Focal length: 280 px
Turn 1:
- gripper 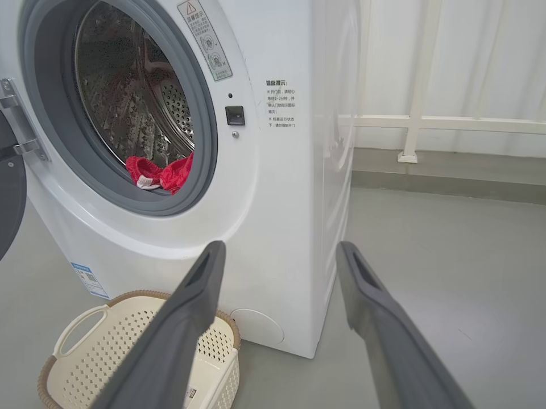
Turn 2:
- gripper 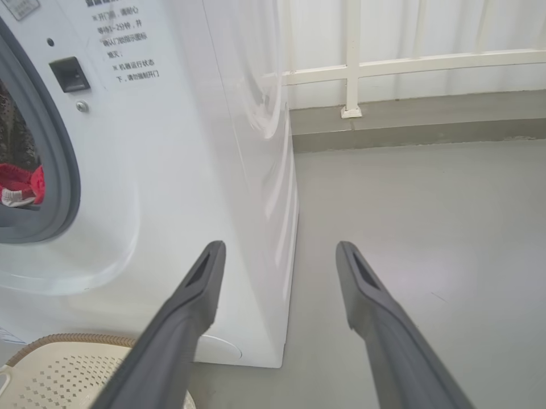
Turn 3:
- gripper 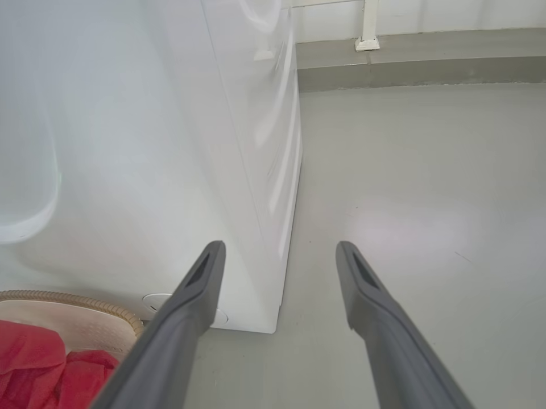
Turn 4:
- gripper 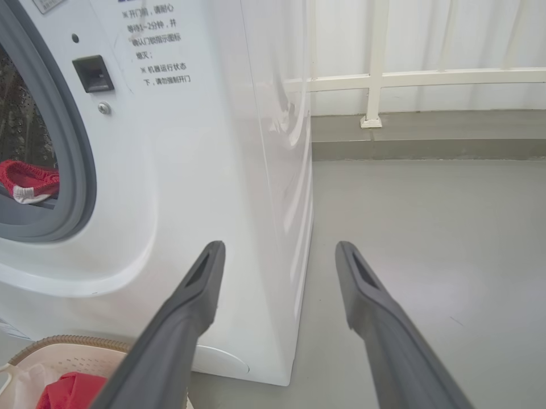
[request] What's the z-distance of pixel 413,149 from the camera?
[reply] 39.2 inches
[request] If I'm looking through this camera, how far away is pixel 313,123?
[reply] 47.8 inches
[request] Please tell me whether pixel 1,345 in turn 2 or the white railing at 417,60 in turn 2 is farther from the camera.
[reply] the white railing at 417,60 in turn 2
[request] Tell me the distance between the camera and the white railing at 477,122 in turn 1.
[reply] 42.1 inches
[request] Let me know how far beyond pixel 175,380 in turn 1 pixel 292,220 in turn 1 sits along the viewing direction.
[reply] 12.1 inches
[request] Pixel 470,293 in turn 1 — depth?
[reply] 26.0 inches
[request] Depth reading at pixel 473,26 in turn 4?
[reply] 36.1 inches
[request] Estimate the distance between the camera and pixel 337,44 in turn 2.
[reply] 41.2 inches
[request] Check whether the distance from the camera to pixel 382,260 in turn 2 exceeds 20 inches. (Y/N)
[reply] Y
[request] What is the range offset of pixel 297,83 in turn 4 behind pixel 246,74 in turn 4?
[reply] 9.0 inches
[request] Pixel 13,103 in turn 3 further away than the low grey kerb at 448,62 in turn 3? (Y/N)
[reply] N
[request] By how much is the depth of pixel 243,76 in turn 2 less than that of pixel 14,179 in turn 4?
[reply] 3.1 inches
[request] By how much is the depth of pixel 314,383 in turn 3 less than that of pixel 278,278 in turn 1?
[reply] 3.0 inches
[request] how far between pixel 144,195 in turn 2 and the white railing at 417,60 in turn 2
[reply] 43.8 inches
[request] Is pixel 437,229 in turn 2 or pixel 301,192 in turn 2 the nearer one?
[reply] pixel 437,229 in turn 2
